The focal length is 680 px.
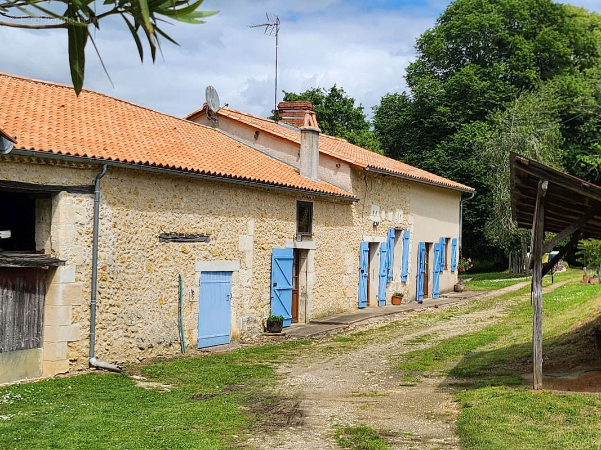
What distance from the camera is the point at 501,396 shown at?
7578 millimetres

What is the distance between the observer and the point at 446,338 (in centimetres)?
1368

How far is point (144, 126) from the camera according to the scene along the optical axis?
45.0 feet

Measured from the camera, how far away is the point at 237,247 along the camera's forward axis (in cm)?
1316

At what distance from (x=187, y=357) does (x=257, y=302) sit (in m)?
2.67

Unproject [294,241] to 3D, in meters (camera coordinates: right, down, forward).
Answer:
(-0.14, 0.36, 15.16)

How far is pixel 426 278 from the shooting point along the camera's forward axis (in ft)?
73.9

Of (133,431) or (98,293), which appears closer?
(133,431)

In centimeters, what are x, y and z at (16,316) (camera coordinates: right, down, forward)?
(-382, 123, 918)

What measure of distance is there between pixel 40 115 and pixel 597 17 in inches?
1258

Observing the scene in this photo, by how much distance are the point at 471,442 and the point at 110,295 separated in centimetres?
619

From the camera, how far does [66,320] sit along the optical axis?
963 cm

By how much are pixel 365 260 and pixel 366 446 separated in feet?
40.1

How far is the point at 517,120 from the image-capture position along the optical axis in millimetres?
28188

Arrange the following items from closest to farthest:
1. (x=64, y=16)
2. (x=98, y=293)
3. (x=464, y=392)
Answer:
(x=64, y=16) < (x=464, y=392) < (x=98, y=293)

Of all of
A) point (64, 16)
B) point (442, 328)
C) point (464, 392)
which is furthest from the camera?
point (442, 328)

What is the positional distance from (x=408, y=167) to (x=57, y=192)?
603 inches

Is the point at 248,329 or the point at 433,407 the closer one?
the point at 433,407

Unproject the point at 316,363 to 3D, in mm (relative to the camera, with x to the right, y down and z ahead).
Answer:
(259, 2276, 11195)

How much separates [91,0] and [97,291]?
8340 millimetres

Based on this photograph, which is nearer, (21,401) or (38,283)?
(21,401)

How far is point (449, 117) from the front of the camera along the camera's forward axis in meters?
31.8

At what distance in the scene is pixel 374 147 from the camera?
117 feet
